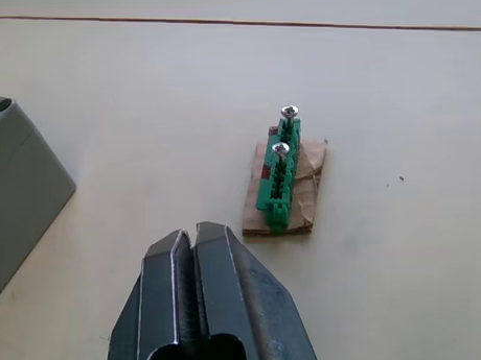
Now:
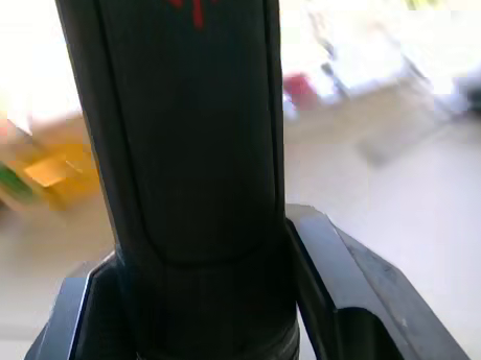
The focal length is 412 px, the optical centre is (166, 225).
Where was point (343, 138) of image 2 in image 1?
out of view
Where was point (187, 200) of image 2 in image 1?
moved
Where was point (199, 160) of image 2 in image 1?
moved
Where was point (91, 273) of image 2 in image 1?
on the gripper
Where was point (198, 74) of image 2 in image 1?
moved
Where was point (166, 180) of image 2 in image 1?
moved
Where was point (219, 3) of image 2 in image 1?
moved
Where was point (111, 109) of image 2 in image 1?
moved
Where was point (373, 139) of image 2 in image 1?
out of view
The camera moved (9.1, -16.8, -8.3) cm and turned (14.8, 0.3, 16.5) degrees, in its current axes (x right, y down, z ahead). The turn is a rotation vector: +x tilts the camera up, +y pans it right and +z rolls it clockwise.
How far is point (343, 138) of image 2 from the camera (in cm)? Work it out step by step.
Same point in image 1: out of view, so can't triangulate
Depth by eye ≈ 37.7 cm
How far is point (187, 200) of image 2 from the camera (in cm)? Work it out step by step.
Same point in image 1: it moved, so can't triangulate
Depth by eye ≈ 6.5 cm
